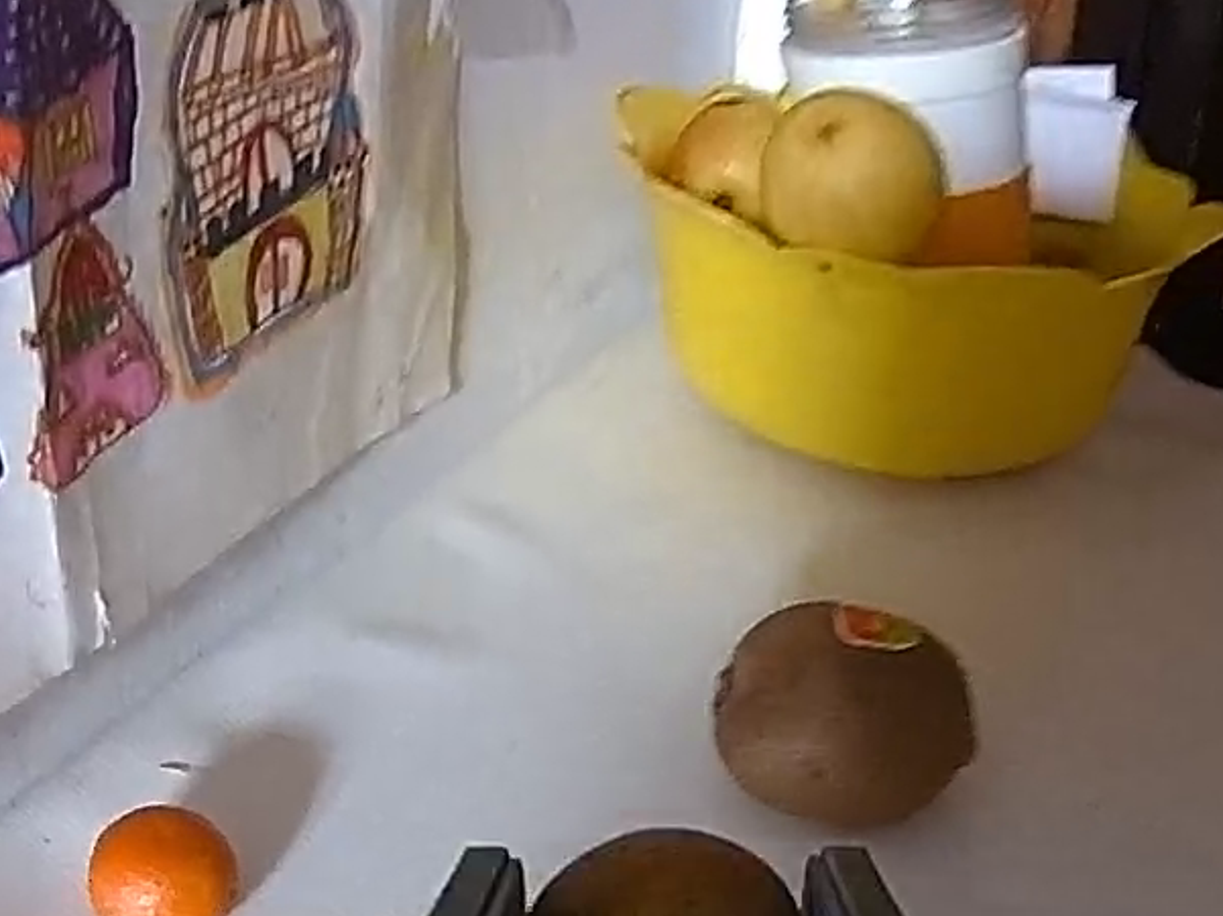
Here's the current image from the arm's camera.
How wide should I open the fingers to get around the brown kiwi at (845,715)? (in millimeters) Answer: Roughly 65 mm.
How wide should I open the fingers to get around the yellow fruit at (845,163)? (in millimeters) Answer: Roughly 54 mm.
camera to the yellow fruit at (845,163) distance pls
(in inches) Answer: Roughly 16.6 in.
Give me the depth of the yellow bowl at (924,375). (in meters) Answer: Roughly 0.468 m.
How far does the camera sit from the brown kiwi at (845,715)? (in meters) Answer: Roughly 0.351 m.
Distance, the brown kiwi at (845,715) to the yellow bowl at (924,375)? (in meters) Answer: Roughly 0.154 m.
